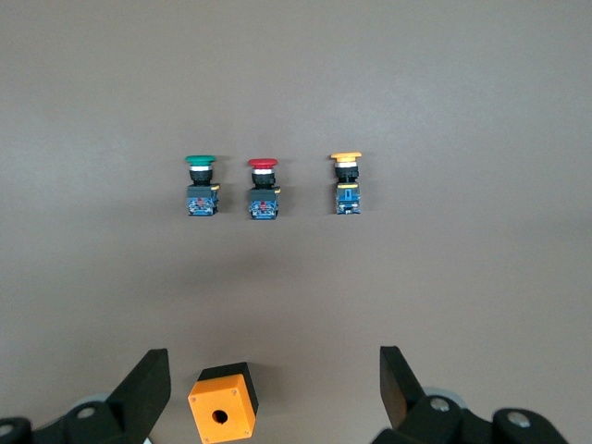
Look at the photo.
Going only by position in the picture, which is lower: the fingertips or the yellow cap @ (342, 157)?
The fingertips
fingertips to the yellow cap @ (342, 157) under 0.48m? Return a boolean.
True
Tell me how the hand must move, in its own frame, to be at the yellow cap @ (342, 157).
Right by 0.069m, then up by 0.108m, then forward by 0.297m
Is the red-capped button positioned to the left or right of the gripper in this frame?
Left
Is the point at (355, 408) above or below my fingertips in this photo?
Below
